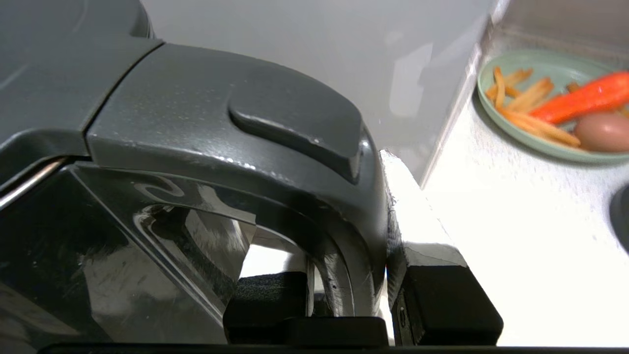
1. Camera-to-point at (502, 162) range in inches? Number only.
13.4
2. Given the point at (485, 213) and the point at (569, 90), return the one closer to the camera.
point at (485, 213)
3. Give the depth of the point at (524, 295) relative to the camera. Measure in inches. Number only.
10.0
